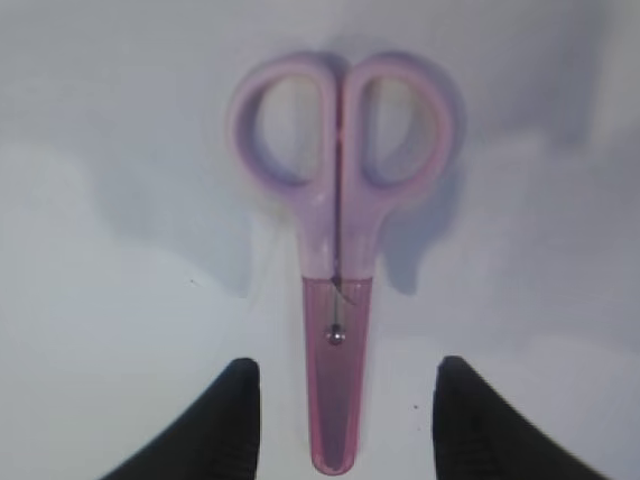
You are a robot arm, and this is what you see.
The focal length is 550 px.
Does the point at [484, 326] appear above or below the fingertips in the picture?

In the picture, the point at [484, 326] is above the fingertips.

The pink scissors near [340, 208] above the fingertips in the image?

Yes.

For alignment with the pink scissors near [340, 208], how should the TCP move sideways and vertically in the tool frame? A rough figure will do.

0 cm left and 3 cm up, roughly.

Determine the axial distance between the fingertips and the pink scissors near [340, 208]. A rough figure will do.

Looks like 3 cm.

